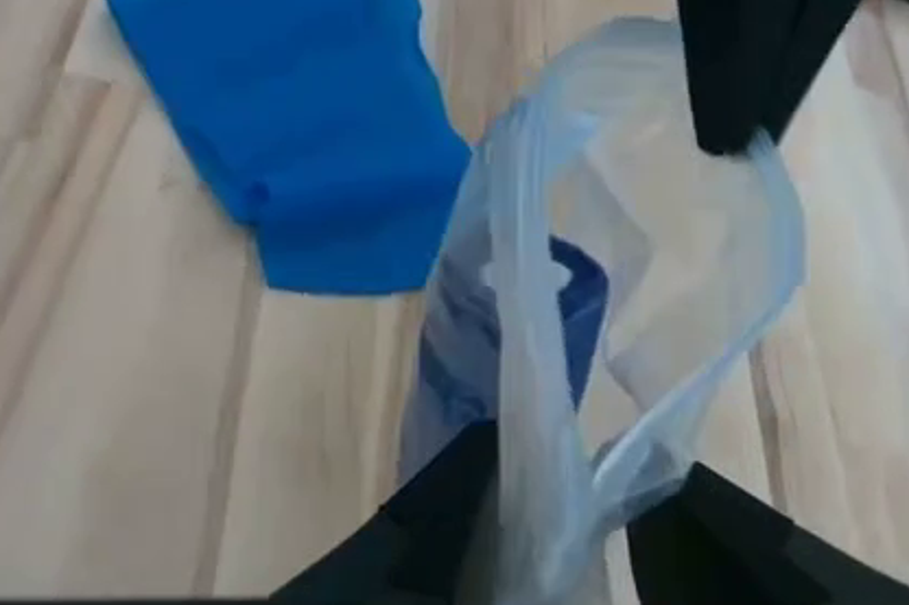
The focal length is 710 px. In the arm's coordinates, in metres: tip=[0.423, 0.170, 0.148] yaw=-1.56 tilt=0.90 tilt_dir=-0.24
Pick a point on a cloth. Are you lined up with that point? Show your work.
Cloth: pixel (269, 33)
Spot straight below the gripper: (396, 594)
Offset right in the image ≈ -0.076 m
Offset up in the image ≈ 0.218 m
Image right, in the arm's axes = (cos(yaw), sin(yaw)) = (cos(-1.56), sin(-1.56)) = (0.011, -1.000)
Image up, in the arm's axes = (-sin(yaw), cos(yaw)) = (1.000, 0.011)
Move = offset right × image right + offset up × image up = -0.076 × (0.011, -1.000) + 0.218 × (1.000, 0.011) = (0.217, 0.078) m
Goal = tip + move = (0.423, 0.170) + (0.217, 0.078) = (0.640, 0.248) m
Distance to move = √(0.217² + 0.078²) = 0.231 m
Lined up (within 0.02 m)? 0.231 ≥ 0.02, so no
